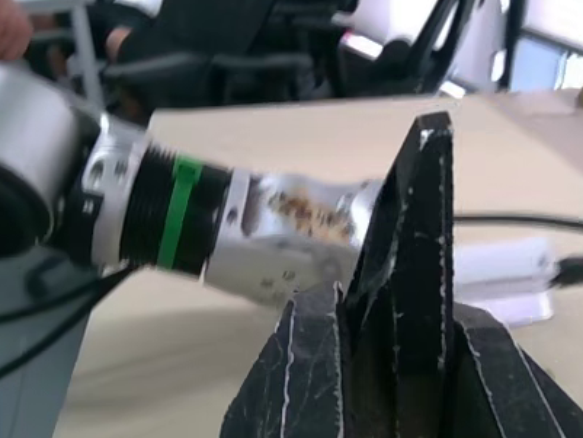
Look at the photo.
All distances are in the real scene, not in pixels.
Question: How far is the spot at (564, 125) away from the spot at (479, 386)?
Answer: About 59.6 cm.

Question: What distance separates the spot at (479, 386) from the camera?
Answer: That's 6.5 cm.

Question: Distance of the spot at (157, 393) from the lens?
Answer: About 28.2 cm from the camera.

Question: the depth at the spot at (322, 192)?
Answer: Looks like 26.8 cm.

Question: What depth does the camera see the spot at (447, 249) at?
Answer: Looks like 7.2 cm.

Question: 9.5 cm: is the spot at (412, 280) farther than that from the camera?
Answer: No.

